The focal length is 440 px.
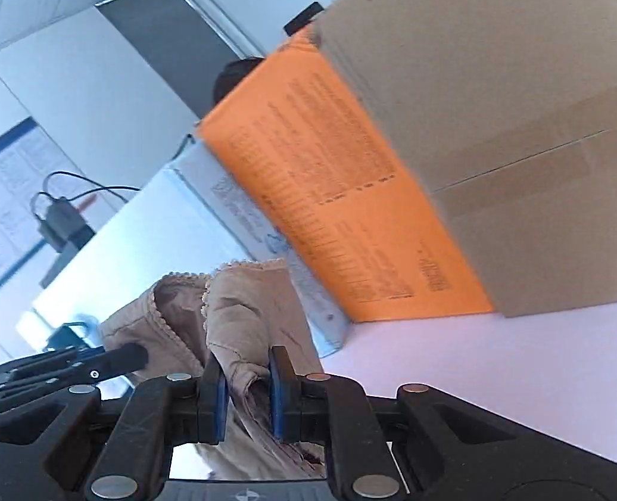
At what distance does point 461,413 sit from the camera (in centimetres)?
8.0

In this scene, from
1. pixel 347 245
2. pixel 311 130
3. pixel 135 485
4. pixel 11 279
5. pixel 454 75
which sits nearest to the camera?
pixel 135 485

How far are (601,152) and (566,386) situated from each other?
151mm

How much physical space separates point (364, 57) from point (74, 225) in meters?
0.592

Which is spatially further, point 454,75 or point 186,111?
point 186,111

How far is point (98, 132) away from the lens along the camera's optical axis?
2871mm

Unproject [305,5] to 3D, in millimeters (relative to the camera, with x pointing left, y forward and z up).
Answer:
(-41, 3719, 2271)

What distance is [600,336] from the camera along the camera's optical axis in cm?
26.3

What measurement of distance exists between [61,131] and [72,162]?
0.823 feet

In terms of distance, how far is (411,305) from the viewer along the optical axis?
437 mm

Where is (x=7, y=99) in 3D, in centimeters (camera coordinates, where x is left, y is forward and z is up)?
(203.5, 244.1, 106.7)

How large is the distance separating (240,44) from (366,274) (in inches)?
166.65

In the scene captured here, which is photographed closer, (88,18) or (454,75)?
(454,75)

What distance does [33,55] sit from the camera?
104.24 inches

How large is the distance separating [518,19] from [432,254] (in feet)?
0.720

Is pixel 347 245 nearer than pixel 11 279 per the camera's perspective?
Yes

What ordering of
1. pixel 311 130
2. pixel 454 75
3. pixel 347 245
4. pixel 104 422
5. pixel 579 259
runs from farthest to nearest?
pixel 347 245, pixel 311 130, pixel 579 259, pixel 454 75, pixel 104 422

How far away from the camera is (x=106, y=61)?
3.069 m

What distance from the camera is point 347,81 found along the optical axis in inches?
11.24

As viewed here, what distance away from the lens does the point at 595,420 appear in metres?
0.219

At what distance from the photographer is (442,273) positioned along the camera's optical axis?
1.254 ft

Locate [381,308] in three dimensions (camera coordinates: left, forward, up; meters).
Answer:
(-0.079, 0.471, -0.061)

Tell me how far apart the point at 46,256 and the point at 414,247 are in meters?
2.628
